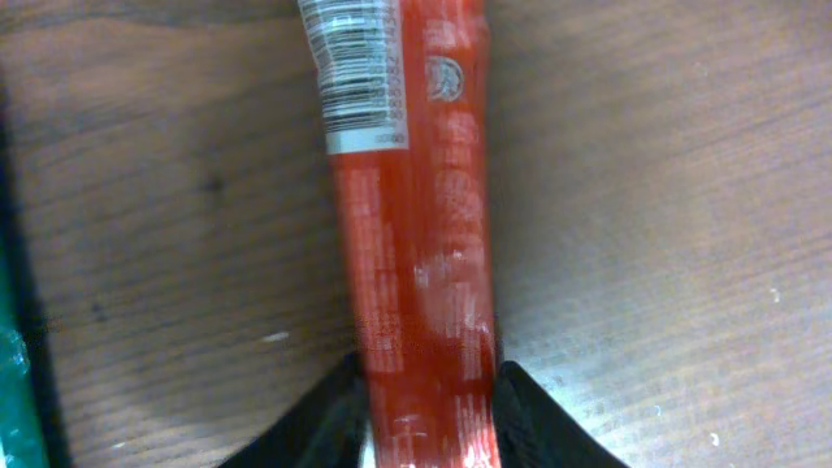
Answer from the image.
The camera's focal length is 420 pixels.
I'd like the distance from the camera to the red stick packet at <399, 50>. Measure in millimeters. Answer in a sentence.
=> From the look of it, the red stick packet at <399, 50> is 73 millimetres from the camera.
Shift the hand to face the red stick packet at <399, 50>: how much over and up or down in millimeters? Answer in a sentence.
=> Relative to where the gripper currently aims, the red stick packet at <399, 50> lies 2 millimetres to the left and 69 millimetres up.
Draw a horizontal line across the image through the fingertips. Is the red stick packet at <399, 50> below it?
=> No.
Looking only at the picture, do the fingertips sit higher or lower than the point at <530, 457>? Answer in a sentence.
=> The fingertips are higher in the picture.
